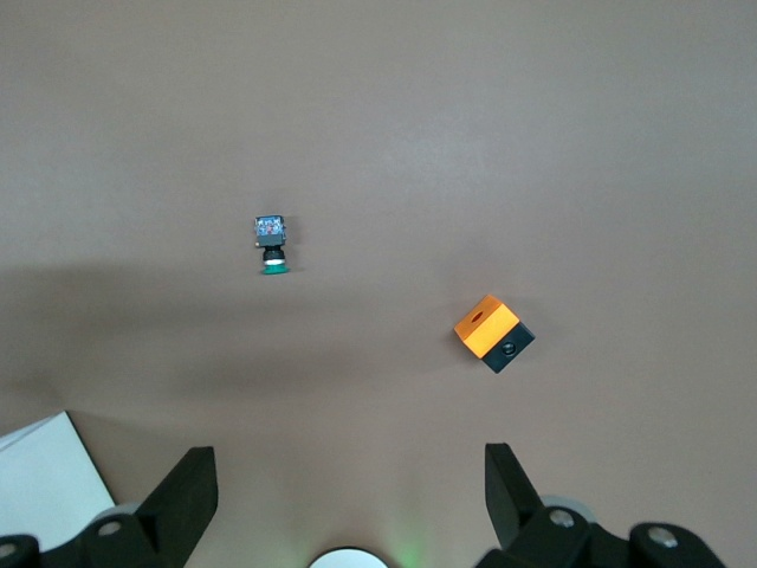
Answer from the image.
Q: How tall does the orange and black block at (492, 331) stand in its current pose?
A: around 75 millimeters
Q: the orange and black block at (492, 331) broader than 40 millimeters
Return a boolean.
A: true
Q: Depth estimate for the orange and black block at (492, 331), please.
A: around 595 millimeters
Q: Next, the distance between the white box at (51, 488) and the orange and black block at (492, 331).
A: around 613 millimeters
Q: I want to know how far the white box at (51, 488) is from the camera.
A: around 595 millimeters
